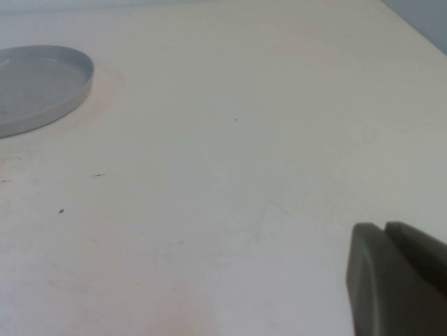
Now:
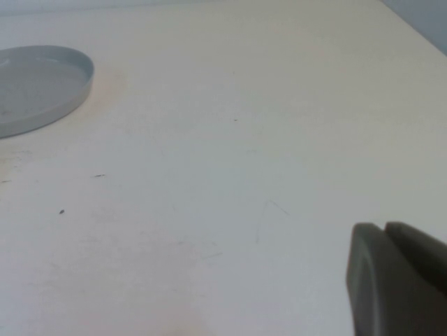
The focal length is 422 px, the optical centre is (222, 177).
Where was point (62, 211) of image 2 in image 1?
[61, 211]
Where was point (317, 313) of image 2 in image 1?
[317, 313]
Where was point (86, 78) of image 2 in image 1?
[86, 78]
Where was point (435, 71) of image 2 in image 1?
[435, 72]
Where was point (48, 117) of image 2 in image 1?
[48, 116]
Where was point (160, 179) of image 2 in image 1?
[160, 179]
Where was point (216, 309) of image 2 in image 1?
[216, 309]
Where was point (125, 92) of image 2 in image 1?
[125, 92]
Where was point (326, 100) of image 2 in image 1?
[326, 101]
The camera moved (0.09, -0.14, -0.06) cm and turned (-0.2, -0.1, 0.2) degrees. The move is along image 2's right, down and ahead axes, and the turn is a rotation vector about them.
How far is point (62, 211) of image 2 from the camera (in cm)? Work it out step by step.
In image 1: (61, 211)
Lens distortion: small
Without the rotation = (61, 211) rotated by (0.2, 0.1, -0.2) degrees = (62, 210)
Shift in y = 210 − 211 = -1 px, too small to triangulate
Estimated depth ≈ 34.4 cm
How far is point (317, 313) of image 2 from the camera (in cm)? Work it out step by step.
In image 1: (317, 313)
Lens distortion: small
Without the rotation = (317, 313) rotated by (0.2, 0.1, -0.2) degrees = (318, 311)
Shift in y = 311 − 313 = -2 px, too small to triangulate
Estimated depth ≈ 26.9 cm
